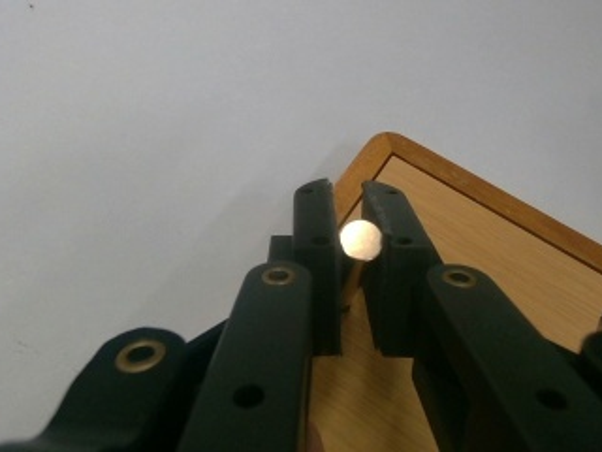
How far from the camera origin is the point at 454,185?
12.5cm

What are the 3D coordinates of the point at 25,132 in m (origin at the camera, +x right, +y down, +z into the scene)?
(-0.097, -0.033, 0.148)

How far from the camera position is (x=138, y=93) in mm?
161

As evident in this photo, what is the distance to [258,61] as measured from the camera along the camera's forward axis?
0.175 metres

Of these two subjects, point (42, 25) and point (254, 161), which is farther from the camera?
point (42, 25)

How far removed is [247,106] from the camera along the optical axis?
0.532 feet

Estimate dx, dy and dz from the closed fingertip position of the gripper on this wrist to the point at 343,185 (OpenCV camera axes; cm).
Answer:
(0.2, -0.7, 0.5)

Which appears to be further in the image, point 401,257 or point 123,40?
point 123,40

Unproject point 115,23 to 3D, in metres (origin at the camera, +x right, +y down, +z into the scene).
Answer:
(-0.080, -0.088, 0.179)

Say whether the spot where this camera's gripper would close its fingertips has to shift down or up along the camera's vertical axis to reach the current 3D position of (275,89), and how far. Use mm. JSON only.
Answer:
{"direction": "up", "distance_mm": 51}

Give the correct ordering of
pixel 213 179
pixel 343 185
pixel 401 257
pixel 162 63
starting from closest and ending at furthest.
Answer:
pixel 401 257, pixel 343 185, pixel 213 179, pixel 162 63

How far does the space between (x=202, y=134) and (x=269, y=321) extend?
0.108 meters

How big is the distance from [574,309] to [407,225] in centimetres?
6.2

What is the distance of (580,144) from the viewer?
0.169 m

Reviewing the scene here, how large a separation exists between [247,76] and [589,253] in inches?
5.48

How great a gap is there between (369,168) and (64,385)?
0.343 feet

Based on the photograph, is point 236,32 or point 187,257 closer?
point 187,257

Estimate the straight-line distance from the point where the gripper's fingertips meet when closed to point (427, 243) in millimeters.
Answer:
34

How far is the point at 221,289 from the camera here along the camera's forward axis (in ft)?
0.417

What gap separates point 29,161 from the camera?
0.468ft

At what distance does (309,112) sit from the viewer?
0.536 ft

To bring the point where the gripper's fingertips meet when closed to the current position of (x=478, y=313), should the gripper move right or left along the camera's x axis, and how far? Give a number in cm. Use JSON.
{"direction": "right", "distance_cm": 1.8}

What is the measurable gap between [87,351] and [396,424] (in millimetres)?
85

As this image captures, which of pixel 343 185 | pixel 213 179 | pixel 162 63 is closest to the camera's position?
pixel 343 185

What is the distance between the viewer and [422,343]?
7.6 centimetres

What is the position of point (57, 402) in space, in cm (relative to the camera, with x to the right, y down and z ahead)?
(-6.4, 4.6, 10.9)
